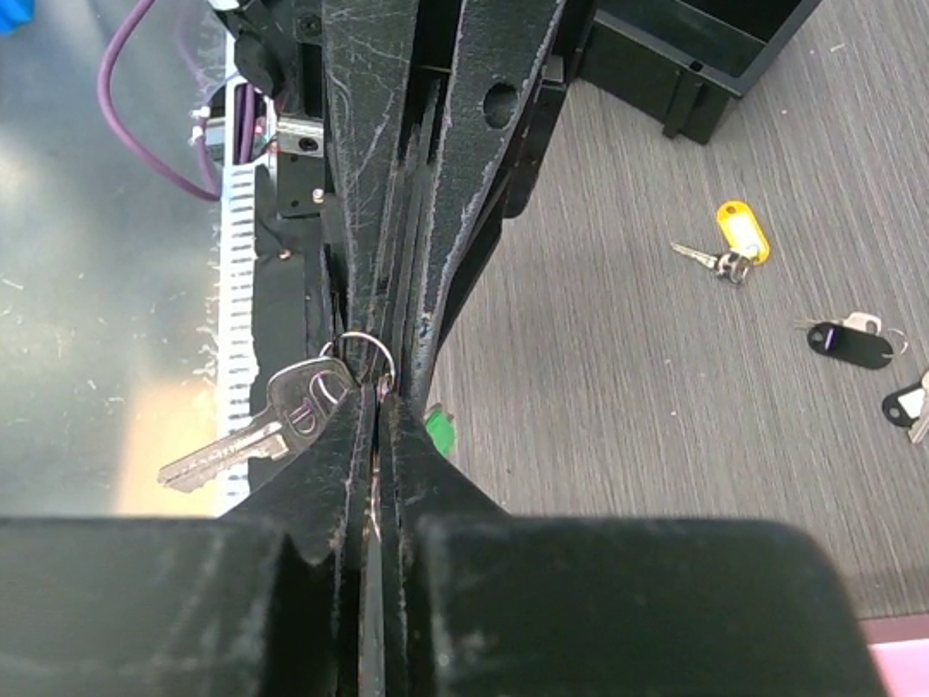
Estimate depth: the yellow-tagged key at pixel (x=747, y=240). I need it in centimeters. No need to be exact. I'd say 46cm.
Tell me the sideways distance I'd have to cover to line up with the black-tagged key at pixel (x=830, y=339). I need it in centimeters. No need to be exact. 29cm right, roughly.
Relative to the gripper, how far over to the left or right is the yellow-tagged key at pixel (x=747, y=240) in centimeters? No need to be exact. It comes to 25cm right.
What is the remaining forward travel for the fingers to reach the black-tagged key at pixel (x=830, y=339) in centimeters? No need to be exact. 19cm or so.
